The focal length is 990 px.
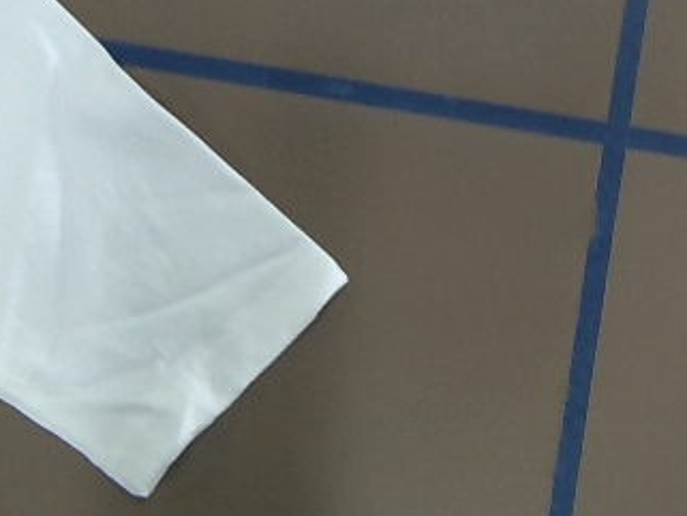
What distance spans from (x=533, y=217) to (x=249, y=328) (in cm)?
12.8

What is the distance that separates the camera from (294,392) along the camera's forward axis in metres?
0.417

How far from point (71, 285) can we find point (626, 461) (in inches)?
9.49

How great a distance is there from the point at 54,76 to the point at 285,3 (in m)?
0.102

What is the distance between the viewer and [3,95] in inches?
16.91

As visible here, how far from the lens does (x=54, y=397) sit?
0.422 metres

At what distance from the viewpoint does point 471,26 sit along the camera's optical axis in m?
0.417

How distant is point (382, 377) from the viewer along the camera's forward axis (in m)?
0.414

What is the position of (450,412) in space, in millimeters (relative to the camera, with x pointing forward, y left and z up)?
(412, -45, -64)

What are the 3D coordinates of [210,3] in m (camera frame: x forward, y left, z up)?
(0.426, 0.056, 0.109)

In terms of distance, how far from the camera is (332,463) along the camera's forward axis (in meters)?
0.414

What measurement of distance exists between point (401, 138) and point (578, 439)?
14.6 cm

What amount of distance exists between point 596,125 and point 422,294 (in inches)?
4.06

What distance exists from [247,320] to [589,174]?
15.6 cm

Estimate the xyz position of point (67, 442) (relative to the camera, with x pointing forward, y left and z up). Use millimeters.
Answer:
(421, 112, -75)

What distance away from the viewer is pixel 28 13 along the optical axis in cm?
43.0

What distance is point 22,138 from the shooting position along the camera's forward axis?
42.8 centimetres

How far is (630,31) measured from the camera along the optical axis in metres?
0.412
